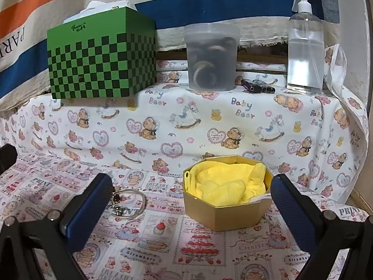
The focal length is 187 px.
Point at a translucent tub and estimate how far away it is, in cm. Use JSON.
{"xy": [211, 57], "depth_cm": 26.7}
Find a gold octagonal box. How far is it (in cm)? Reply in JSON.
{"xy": [225, 203], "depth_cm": 18.8}
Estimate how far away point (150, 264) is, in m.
0.145
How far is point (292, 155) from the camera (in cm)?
27.6
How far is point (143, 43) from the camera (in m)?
0.289
